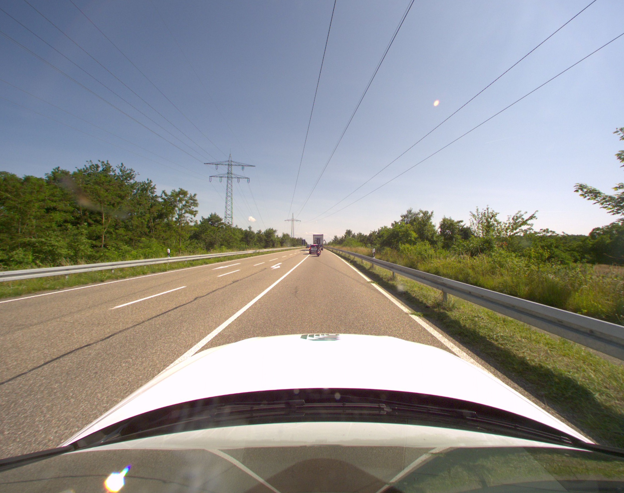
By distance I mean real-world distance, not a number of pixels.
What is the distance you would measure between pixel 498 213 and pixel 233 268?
19705 mm

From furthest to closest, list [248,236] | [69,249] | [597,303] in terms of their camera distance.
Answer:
[248,236] > [69,249] > [597,303]

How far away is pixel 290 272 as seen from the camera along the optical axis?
42.3ft

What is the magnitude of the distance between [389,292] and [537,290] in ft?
13.7

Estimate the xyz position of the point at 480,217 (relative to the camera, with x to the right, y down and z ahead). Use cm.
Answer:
(1529, -263, 2124)

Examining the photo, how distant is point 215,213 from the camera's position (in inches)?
3159

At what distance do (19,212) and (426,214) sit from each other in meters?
30.4

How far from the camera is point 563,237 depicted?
1704 inches

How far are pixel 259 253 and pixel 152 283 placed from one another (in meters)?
25.5

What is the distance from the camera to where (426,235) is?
73.1ft

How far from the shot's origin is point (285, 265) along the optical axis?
17015 mm

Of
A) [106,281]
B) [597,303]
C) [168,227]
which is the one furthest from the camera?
[168,227]

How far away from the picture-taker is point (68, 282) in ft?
30.3

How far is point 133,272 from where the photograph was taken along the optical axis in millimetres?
12280

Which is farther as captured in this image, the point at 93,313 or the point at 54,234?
the point at 54,234

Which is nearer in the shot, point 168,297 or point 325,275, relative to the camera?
point 168,297

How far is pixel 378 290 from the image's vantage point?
7669mm

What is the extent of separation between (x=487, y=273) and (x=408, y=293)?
4907 millimetres

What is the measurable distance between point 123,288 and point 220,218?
7487cm

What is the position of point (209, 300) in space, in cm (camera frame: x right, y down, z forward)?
(-283, 147, 668)

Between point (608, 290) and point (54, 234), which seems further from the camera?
point (54, 234)

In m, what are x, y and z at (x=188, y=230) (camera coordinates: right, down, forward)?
(-15.76, -2.06, 30.78)

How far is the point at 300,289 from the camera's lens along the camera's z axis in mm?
8020
